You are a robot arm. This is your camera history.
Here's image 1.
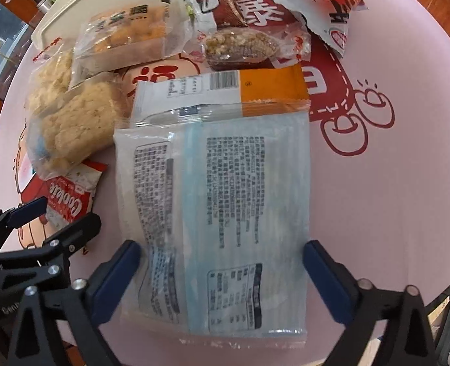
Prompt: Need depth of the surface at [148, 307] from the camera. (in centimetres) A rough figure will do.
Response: 9 cm.

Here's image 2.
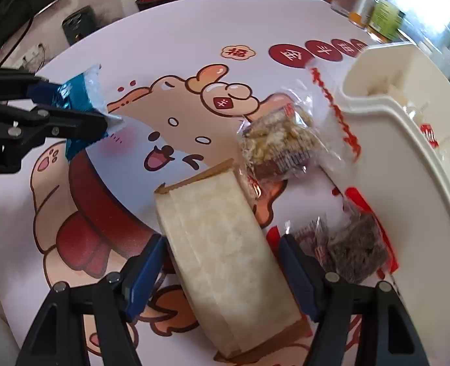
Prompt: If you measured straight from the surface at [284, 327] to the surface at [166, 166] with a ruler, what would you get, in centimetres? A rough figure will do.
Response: 13 cm.

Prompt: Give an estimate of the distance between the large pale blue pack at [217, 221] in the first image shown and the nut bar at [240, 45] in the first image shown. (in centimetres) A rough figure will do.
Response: 11 cm.

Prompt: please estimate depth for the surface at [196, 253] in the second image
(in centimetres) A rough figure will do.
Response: 10 cm.

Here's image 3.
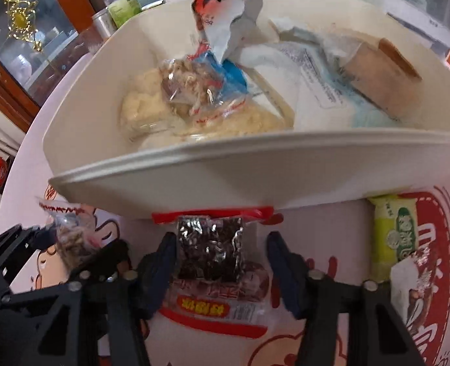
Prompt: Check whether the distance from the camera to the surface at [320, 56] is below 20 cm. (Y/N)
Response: Y.

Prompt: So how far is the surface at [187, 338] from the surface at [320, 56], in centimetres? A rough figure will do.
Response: 23 cm.

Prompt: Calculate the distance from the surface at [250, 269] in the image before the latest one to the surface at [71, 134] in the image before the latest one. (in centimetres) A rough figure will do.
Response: 13 cm.

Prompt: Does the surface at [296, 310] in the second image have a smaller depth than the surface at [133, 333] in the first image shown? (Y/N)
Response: Y.

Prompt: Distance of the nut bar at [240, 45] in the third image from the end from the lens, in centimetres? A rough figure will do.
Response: 11 cm.

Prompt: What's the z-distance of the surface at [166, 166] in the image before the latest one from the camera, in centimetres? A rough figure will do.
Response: 14 cm.

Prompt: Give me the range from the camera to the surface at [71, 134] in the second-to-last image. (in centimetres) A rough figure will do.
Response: 8 cm.

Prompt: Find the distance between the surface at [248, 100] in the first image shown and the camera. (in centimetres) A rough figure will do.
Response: 11 cm.

